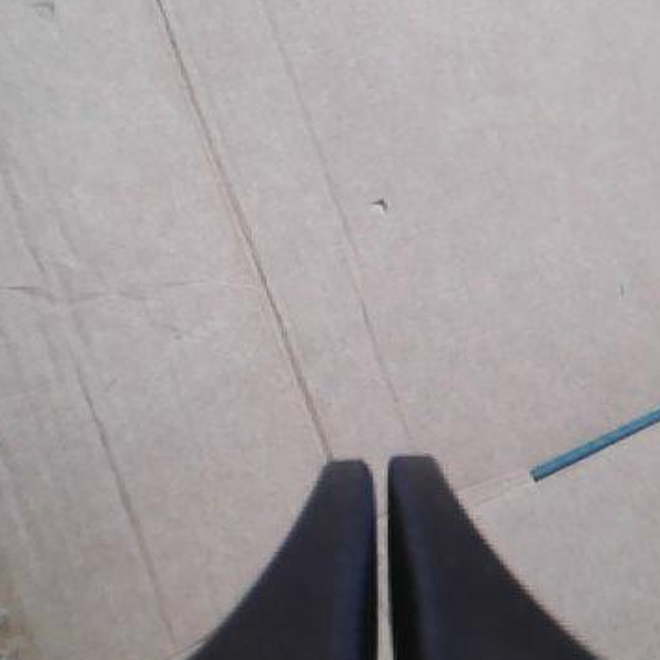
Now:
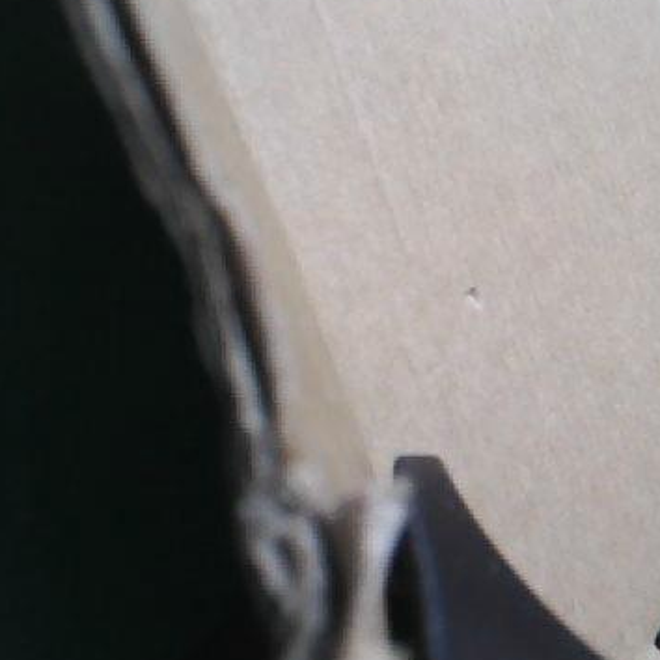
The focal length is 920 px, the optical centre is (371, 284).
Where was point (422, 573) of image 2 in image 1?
on the gripper
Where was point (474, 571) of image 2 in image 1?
on the gripper
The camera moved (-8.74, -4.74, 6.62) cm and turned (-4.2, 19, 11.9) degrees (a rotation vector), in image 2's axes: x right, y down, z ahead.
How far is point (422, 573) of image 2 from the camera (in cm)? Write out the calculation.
Same point in image 1: it moves with the camera, so can't triangulate
Estimated depth ≈ 8.8 cm
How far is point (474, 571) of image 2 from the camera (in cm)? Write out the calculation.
Same point in image 1: it moves with the camera, so can't triangulate
Estimated depth ≈ 8.7 cm
